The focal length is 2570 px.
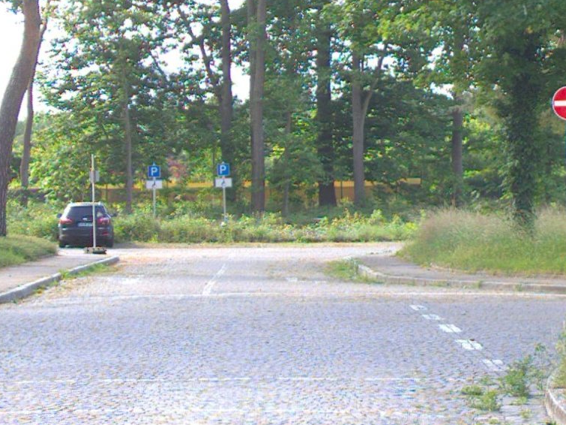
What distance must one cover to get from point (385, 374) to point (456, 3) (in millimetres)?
30146

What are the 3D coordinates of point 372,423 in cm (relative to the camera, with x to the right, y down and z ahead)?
(60, 140, 1712)

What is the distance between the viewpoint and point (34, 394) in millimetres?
19742

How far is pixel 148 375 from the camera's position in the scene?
21235 mm

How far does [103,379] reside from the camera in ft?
69.4

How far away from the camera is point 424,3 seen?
50.9 meters

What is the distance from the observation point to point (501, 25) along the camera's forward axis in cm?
4982

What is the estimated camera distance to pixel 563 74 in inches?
1991

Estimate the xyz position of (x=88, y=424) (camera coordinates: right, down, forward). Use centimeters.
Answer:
(-128, 138, 1689)

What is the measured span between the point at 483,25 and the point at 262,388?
29.3 m

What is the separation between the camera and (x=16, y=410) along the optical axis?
18282 mm

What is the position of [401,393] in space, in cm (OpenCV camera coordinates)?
(90, 137, 1964)

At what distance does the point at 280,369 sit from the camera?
72.6 ft

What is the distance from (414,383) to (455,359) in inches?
124

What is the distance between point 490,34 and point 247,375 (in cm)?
2805

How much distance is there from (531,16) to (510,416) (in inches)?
1159

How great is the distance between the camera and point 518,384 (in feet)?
68.1
